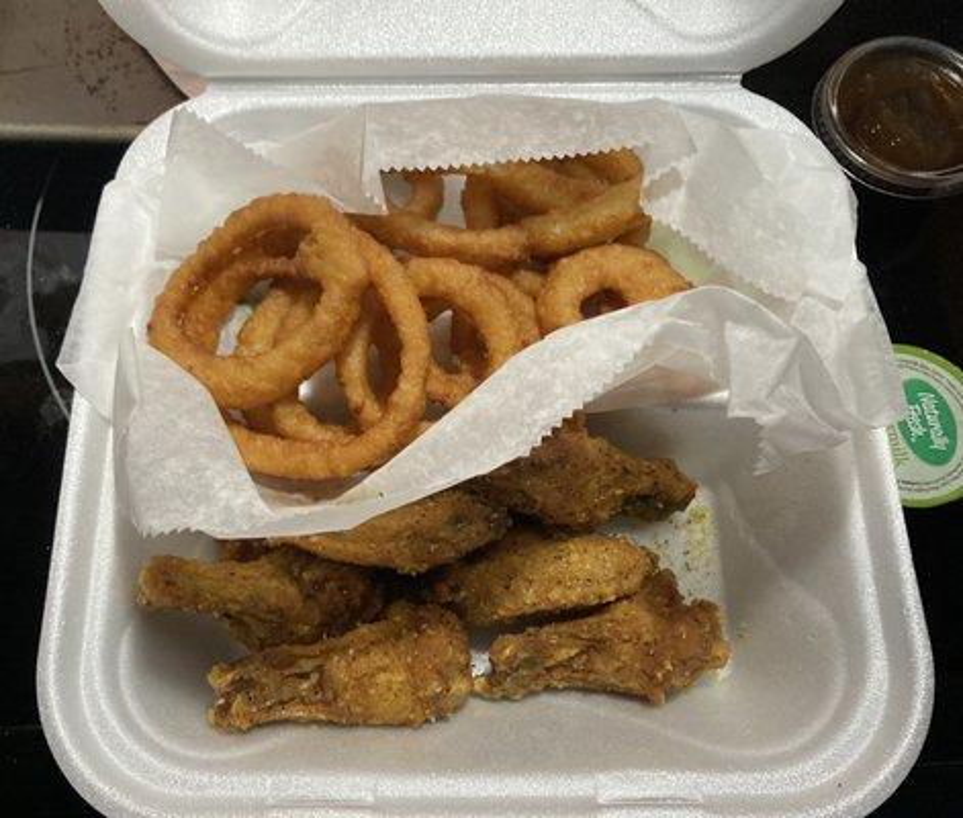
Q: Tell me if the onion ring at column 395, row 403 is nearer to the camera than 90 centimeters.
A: Yes
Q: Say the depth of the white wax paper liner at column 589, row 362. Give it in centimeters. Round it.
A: About 39 centimeters
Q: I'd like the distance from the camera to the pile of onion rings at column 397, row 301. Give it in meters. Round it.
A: About 0.42 meters
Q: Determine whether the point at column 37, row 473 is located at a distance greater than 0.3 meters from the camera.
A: Yes
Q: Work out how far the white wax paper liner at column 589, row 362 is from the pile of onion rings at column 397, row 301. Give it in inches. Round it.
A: About 2 inches
